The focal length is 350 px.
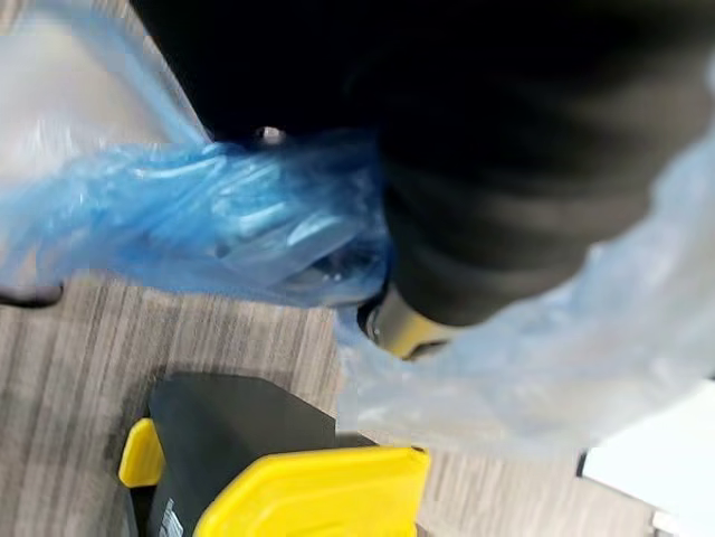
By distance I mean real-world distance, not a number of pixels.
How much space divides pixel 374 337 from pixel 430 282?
1.69 inches

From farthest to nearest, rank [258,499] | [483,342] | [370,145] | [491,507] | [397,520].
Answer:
1. [491,507]
2. [397,520]
3. [258,499]
4. [483,342]
5. [370,145]

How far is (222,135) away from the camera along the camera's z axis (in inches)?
3.48

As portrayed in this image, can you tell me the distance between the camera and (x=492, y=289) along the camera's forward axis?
0.064 m

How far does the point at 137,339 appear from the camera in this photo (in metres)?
0.587

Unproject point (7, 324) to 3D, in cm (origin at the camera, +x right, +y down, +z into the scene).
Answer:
(-49.8, 5.1, 48.3)

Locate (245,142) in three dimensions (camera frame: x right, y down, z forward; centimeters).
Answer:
(-2.9, -3.5, 8.4)

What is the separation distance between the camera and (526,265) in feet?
0.190

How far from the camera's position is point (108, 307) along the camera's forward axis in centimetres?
55.6

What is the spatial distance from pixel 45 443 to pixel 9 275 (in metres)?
0.640

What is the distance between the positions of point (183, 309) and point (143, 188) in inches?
23.88

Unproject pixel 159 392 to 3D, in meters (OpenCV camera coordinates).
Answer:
(-0.357, 0.179, 0.608)

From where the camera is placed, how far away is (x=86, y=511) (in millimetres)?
578

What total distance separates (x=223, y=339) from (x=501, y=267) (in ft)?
2.270

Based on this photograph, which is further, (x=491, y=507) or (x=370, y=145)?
(x=491, y=507)

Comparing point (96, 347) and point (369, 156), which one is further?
point (96, 347)

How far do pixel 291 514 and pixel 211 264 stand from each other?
1.040 feet

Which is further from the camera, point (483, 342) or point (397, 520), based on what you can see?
point (397, 520)

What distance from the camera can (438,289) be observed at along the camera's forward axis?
0.228ft

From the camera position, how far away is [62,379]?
1.748ft

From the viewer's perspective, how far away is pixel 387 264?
8.9 cm

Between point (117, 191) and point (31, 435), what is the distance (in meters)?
0.667

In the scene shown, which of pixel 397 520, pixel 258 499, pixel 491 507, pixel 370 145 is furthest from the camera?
pixel 491 507
